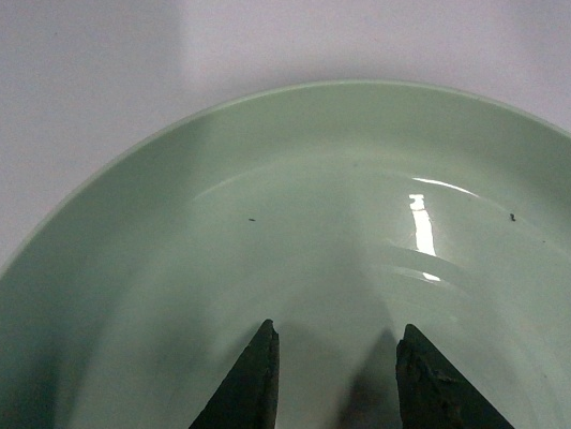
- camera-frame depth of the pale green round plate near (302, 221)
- 10.9 cm.
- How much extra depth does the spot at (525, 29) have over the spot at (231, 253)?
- 2.2 cm.
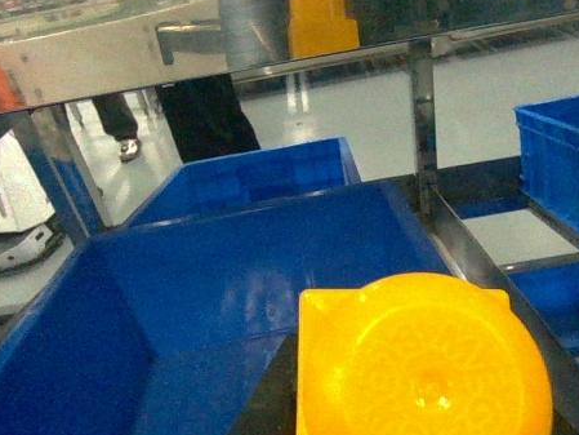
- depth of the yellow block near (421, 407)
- 5.8 cm.
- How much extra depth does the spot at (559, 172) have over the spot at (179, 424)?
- 25.8 cm.
